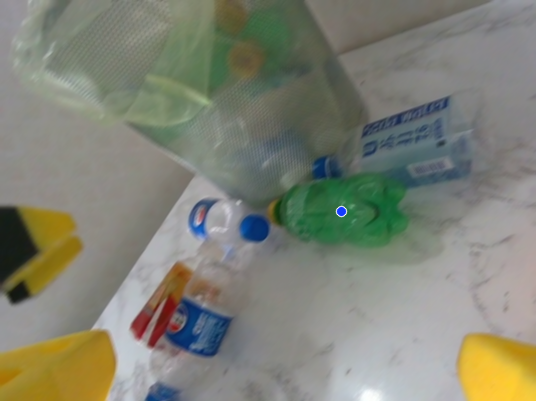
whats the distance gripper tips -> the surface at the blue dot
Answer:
Around 194 mm
